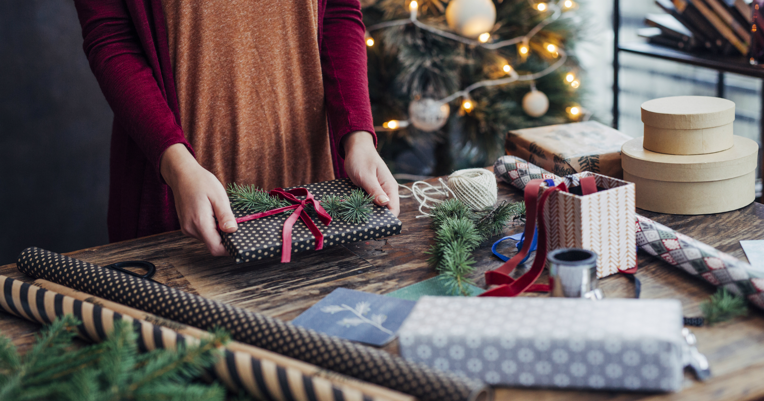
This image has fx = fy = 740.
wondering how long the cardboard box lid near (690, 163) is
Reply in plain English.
At its longest, the cardboard box lid near (690, 163) measures roughly 19.9 centimetres.
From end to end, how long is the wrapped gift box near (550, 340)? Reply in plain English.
Judging from the image, the wrapped gift box near (550, 340) is about 28.6 centimetres long.
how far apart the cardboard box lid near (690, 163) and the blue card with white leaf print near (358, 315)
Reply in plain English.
The estimated distance from the blue card with white leaf print near (358, 315) to the cardboard box lid near (690, 163) is 56.4 centimetres.
